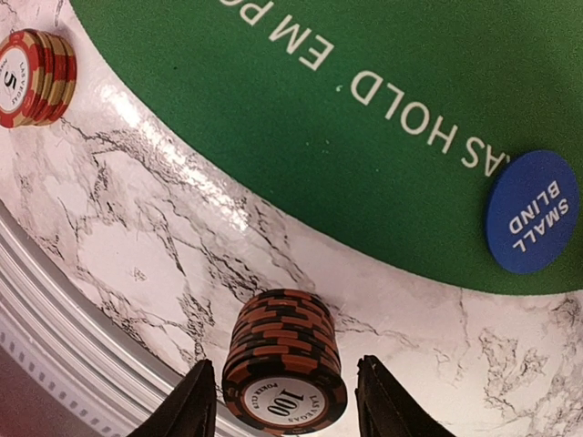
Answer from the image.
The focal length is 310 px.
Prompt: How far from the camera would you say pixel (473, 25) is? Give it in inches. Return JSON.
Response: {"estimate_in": 3.1}

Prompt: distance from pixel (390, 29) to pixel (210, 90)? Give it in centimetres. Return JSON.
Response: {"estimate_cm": 6.0}

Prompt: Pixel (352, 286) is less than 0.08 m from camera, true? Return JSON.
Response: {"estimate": false}

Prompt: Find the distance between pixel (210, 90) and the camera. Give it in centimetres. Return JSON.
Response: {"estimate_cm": 9.4}

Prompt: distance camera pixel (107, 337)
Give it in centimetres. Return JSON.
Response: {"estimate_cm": 13.8}

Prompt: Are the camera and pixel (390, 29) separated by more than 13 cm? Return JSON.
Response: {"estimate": false}

